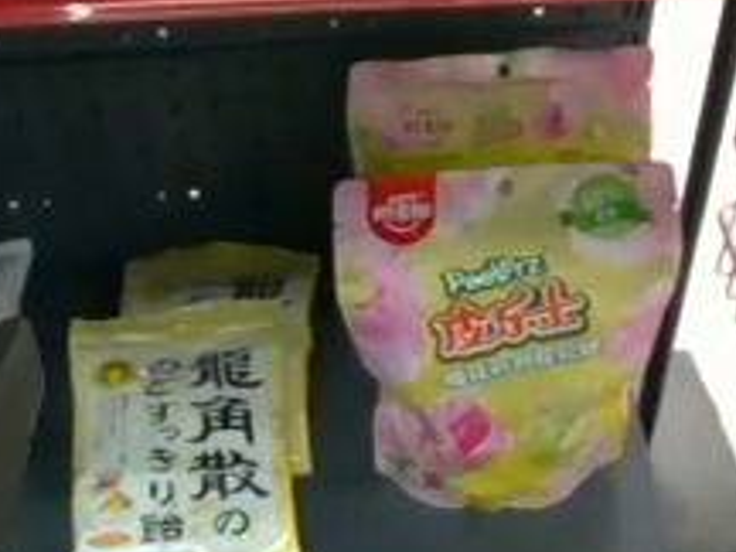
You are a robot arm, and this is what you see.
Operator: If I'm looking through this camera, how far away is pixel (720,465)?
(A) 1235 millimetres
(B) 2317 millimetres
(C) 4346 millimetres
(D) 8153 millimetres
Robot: A
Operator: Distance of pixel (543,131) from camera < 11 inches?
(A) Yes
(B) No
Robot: B
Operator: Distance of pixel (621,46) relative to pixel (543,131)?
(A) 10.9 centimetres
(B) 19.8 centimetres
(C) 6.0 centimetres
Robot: A
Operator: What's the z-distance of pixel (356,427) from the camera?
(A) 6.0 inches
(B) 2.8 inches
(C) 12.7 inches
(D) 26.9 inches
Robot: D
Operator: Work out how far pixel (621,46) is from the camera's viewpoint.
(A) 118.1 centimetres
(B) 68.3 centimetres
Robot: B
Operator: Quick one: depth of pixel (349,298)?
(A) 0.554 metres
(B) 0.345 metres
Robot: A
